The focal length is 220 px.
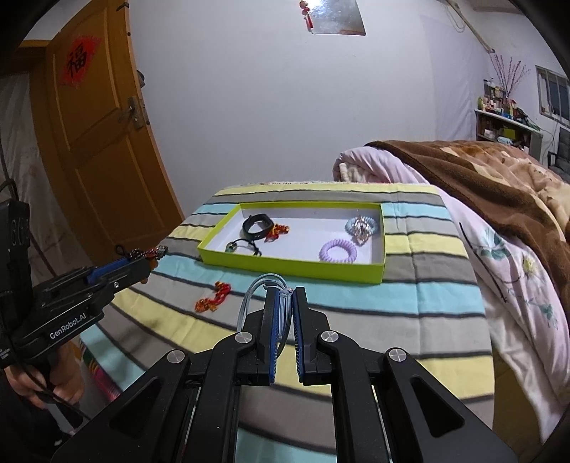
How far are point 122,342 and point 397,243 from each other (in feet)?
1.446

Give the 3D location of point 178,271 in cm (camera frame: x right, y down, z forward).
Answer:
(-18.2, 5.6, 35.0)

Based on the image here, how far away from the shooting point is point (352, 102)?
47.18 inches

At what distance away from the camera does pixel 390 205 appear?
1.277 ft

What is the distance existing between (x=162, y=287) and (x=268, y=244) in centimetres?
19.6

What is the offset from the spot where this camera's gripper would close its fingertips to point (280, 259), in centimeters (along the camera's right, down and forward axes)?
(-0.4, -1.0, 15.1)

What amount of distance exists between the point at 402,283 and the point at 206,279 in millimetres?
280

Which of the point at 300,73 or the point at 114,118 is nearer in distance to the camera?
the point at 114,118

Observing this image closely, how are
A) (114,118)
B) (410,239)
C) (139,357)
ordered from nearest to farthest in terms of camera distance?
(139,357)
(410,239)
(114,118)

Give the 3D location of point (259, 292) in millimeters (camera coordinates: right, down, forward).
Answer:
(-31, 70, 282)

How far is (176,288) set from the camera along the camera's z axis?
1.038 ft

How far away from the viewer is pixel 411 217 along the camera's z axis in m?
0.343

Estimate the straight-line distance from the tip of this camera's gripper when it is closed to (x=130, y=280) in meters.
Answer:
0.132

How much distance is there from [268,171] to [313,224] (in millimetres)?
1112

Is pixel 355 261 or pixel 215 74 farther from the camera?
pixel 215 74

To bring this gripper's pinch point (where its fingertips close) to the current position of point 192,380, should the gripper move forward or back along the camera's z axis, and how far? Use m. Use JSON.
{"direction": "back", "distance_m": 0.072}

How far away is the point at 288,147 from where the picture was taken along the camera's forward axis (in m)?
1.332

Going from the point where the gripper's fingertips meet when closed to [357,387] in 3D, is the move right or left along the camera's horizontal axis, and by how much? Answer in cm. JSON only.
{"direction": "right", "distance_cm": 1.9}

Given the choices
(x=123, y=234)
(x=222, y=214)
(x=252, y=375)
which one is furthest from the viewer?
(x=123, y=234)

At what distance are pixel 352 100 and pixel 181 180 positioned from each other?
1.277 metres

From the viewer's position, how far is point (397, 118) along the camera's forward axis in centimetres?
128.2

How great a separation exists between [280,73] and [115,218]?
1359mm

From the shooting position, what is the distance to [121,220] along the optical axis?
110.4 centimetres

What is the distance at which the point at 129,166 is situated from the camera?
0.919 m

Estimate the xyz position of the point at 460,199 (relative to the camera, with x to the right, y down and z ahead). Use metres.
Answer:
(0.479, -0.107, 0.443)

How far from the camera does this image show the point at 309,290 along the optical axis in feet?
0.891

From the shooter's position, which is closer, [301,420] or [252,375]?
[252,375]
